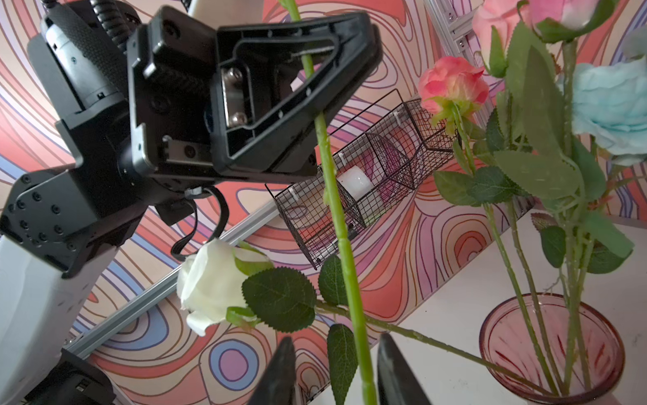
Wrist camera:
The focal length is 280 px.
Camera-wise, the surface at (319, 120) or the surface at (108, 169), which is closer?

The closer one is the surface at (319, 120).

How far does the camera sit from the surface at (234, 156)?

Close to 12.6 centimetres.

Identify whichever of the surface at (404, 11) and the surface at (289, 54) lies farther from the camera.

The surface at (404, 11) is further.

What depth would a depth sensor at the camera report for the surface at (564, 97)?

17.6 centimetres, roughly.

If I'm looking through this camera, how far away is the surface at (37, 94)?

About 48.9 centimetres from the camera.

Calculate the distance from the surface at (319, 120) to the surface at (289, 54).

Estimated: 3.6 centimetres.

